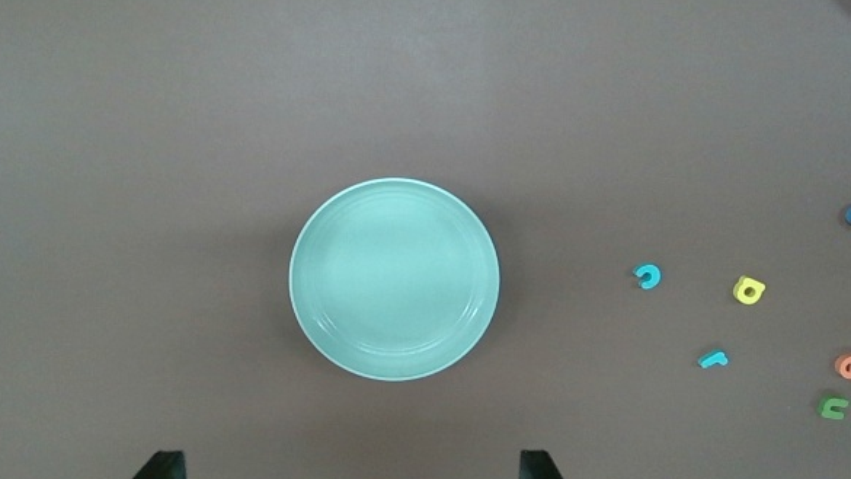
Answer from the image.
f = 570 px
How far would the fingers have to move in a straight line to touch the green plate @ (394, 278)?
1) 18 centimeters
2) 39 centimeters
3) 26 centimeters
2
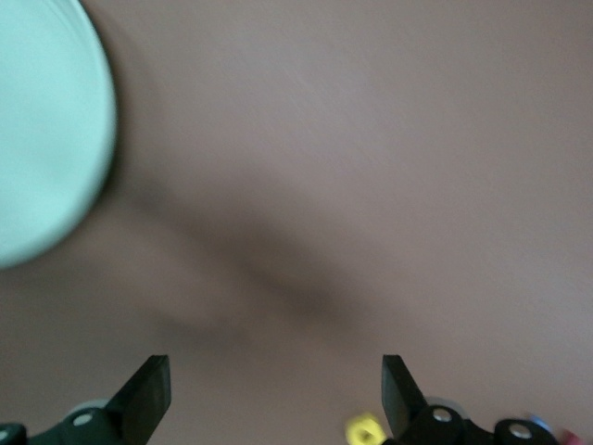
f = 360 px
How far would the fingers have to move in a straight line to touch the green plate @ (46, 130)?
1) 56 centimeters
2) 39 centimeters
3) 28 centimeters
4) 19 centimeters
4
